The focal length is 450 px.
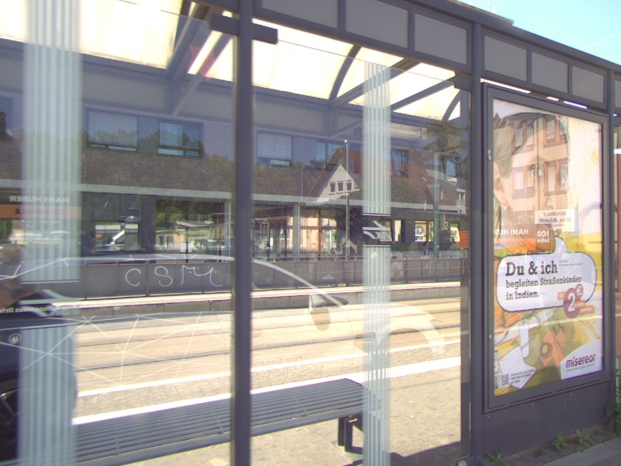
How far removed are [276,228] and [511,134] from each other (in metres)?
25.4

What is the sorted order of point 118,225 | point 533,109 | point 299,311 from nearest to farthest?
1. point 533,109
2. point 299,311
3. point 118,225

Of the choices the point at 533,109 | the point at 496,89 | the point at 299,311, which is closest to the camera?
the point at 496,89

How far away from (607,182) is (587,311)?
3.15ft

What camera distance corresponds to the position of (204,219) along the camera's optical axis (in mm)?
24687

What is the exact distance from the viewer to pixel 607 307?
310 cm

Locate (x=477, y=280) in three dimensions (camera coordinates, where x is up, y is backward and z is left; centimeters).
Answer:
(-26, -255, -97)

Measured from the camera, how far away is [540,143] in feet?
9.30

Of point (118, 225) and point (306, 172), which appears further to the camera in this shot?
point (306, 172)

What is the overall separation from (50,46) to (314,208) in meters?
25.7

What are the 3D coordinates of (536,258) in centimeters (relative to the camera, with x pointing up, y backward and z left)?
(-15, -277, -145)

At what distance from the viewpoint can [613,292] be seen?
10.9 feet

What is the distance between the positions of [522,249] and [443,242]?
27.4 m

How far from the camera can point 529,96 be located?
2748 mm

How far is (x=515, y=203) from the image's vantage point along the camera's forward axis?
2706mm

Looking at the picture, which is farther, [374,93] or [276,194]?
[276,194]

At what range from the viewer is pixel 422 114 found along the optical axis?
15.1 ft

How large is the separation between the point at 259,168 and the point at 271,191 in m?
1.28

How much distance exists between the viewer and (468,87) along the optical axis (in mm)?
2533

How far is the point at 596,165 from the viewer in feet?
10.1

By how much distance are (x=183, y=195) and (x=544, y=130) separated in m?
22.8

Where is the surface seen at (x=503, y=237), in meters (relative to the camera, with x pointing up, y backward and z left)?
(-0.02, -2.67, -1.18)

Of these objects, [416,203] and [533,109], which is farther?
[416,203]
